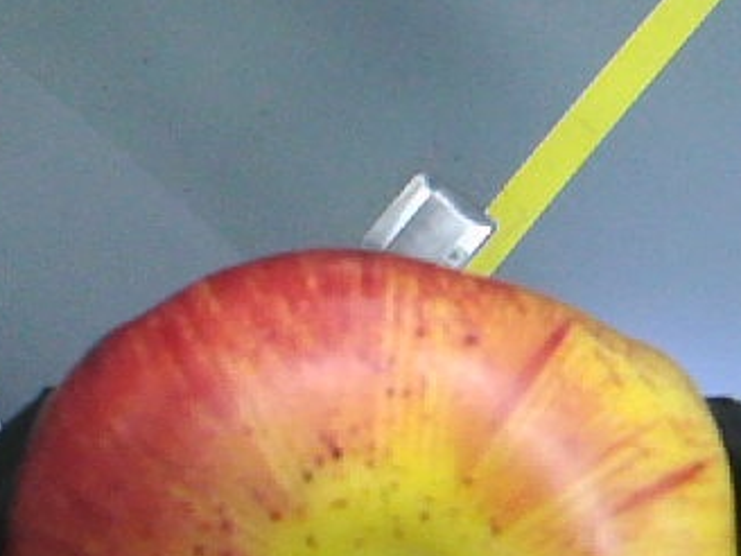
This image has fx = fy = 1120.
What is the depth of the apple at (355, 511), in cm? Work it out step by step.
Physical span ~ 6.1 cm
Edge pixels: (12, 511), (730, 511)
Apparent span = 730 - 12 = 718 px
Distance = focal length * physical span / apparent span = 1120 * 6.1 / 718 = 9.5 cm
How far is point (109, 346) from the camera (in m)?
0.100
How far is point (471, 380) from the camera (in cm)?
9.4
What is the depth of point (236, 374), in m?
0.093
